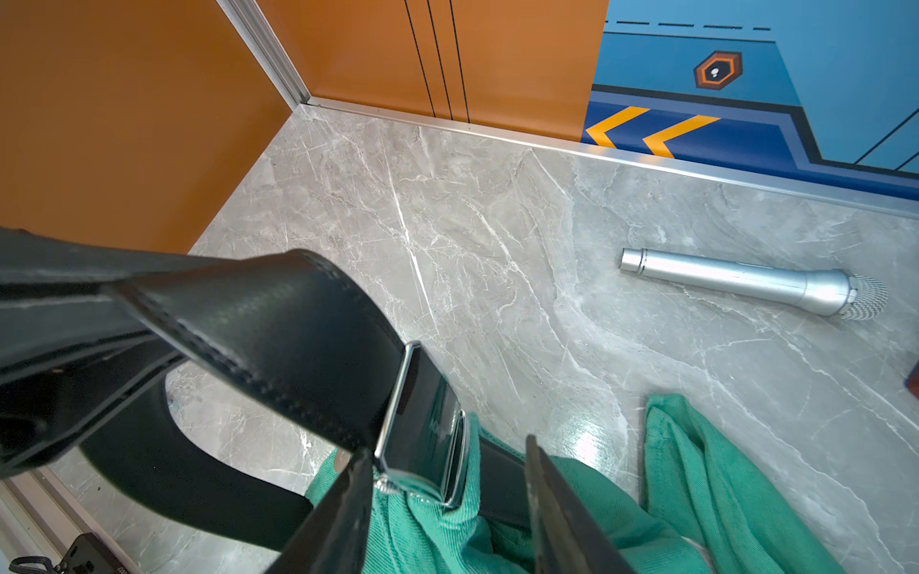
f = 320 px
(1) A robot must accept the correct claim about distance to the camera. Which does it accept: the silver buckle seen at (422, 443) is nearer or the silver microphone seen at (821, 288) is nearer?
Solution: the silver buckle is nearer
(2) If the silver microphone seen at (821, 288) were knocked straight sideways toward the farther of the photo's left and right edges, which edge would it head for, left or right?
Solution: left
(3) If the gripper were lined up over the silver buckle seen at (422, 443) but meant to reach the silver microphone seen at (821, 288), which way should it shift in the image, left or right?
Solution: right
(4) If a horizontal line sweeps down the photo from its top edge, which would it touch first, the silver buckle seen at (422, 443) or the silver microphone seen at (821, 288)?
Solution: the silver microphone
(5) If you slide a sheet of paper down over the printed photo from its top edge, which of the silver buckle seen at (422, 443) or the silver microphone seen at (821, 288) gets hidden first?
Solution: the silver microphone
